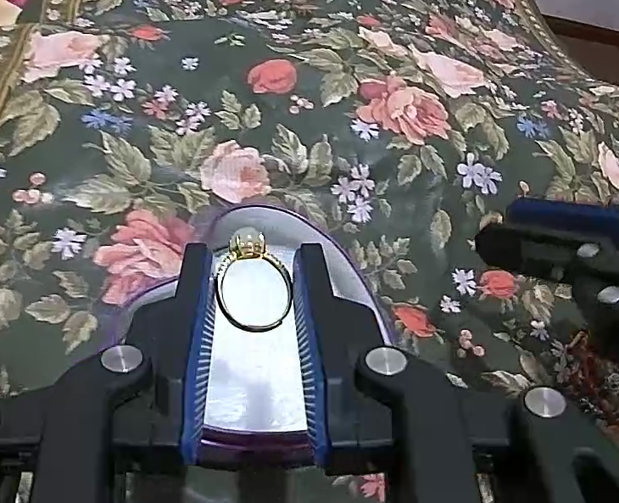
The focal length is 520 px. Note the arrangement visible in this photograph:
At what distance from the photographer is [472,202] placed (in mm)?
272

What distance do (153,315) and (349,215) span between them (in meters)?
0.173

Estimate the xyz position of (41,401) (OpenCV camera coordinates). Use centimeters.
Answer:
(-4.1, 2.6, 7.3)

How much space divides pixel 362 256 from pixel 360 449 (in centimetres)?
17.9

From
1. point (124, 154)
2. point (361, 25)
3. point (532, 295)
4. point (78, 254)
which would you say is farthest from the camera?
point (361, 25)

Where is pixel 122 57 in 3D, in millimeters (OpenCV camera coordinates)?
(-108, -110, 272)

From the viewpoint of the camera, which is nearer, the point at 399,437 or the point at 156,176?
the point at 399,437

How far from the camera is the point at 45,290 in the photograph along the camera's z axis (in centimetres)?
19.3

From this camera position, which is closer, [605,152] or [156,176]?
[156,176]

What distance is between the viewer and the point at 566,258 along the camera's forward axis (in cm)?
15.4

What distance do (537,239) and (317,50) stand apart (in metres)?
0.192

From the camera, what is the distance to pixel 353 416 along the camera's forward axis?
0.076 meters

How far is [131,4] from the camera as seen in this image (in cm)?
42.2

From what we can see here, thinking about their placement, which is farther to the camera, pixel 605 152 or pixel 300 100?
pixel 605 152

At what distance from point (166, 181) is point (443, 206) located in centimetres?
14.1

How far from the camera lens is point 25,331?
183mm

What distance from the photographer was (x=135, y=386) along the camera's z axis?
3.02 inches

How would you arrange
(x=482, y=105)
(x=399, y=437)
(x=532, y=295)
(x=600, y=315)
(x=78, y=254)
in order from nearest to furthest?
(x=399, y=437) < (x=600, y=315) < (x=78, y=254) < (x=532, y=295) < (x=482, y=105)

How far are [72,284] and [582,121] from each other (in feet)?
1.091

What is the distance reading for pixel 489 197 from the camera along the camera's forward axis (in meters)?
0.275

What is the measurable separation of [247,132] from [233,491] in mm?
175

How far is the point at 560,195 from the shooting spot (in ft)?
0.972

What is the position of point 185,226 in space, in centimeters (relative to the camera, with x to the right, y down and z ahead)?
(-5.5, -1.1, 22.7)
